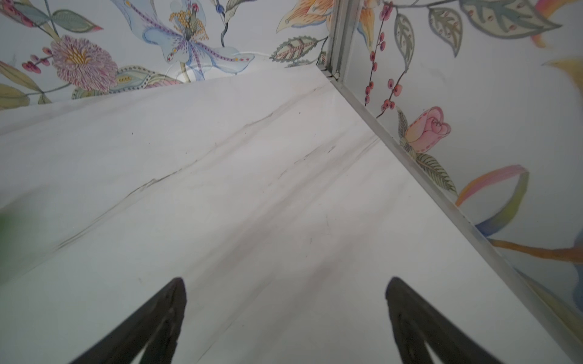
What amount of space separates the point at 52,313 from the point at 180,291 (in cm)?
15.1

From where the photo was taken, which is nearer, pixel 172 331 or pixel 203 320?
pixel 172 331

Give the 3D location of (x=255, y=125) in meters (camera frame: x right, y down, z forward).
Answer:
(-0.042, -0.063, 0.292)

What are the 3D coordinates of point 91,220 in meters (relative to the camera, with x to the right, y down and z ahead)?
(-0.190, 0.045, 0.201)

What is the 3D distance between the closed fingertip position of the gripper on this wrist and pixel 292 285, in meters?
0.079

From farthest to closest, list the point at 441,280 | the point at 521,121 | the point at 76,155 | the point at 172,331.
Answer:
1. the point at 76,155
2. the point at 521,121
3. the point at 441,280
4. the point at 172,331

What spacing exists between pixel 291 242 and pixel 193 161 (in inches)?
6.01

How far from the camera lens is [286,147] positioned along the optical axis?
0.265 meters

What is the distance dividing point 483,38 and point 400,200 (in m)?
0.175

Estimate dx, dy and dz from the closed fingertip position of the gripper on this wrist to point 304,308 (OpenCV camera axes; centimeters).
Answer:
(1.6, 4.7, 6.1)

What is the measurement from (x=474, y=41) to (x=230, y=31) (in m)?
0.366

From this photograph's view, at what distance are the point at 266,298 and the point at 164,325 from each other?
9.4 centimetres

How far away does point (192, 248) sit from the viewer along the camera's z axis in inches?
7.22

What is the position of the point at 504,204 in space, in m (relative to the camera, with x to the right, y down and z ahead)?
(0.232, 0.032, 0.214)

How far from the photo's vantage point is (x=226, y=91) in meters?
0.351

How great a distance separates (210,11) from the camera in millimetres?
357

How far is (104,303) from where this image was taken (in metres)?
0.157

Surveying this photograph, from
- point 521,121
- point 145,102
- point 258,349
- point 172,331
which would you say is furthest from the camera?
point 145,102

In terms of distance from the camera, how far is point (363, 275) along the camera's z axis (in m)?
0.169

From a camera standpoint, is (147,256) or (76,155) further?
(76,155)

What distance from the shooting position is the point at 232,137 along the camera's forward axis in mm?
278

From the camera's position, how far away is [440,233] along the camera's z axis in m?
0.192

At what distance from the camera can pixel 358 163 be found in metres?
0.247

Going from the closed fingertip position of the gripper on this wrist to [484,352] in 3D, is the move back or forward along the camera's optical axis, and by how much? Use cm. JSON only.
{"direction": "back", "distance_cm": 3.8}

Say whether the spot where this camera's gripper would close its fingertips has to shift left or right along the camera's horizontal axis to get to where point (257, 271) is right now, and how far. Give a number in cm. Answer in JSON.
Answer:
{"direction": "left", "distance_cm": 2.1}

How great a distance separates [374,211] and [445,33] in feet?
0.710

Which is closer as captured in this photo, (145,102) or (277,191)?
(277,191)
